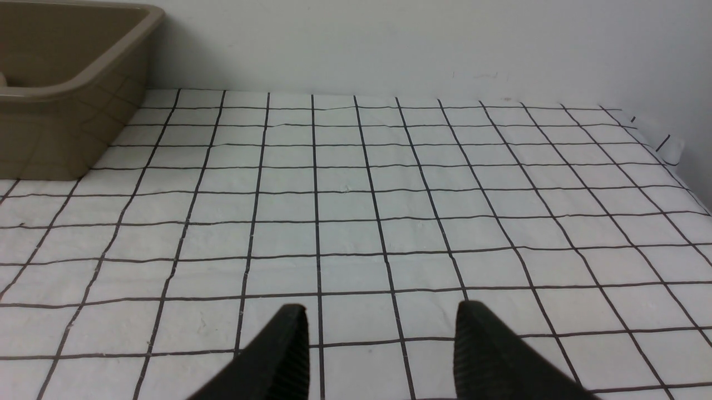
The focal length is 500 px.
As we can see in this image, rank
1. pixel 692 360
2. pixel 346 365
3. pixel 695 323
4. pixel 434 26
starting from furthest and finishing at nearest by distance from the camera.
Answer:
pixel 434 26, pixel 695 323, pixel 692 360, pixel 346 365

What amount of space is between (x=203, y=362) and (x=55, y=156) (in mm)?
228

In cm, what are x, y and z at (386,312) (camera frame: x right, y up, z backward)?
(1.2, -6.6, -32.0)

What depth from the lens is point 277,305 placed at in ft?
1.05

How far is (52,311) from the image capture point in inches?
11.99

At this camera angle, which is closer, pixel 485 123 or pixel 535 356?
pixel 535 356

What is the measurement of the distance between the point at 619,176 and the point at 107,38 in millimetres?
526

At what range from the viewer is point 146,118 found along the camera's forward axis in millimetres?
513

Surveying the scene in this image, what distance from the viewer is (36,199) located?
0.40m

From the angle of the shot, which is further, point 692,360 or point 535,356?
point 692,360

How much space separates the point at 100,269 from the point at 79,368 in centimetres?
8.1

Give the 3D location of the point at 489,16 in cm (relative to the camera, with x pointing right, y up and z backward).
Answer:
(13.1, 20.5, -54.0)

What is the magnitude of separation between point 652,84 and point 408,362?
19.29 inches

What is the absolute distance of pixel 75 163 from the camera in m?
0.41

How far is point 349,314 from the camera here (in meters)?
0.32

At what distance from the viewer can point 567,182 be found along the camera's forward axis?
460 millimetres

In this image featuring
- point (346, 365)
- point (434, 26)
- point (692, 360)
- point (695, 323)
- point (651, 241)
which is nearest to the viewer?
point (346, 365)

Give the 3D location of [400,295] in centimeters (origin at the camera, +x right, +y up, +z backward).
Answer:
(2.2, -5.7, -33.2)

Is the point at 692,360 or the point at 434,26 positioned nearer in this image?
the point at 692,360

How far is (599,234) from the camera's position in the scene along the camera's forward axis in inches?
15.72

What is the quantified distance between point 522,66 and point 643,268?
0.951 feet

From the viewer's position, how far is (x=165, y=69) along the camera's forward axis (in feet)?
1.84

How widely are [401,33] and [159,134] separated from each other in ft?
0.89
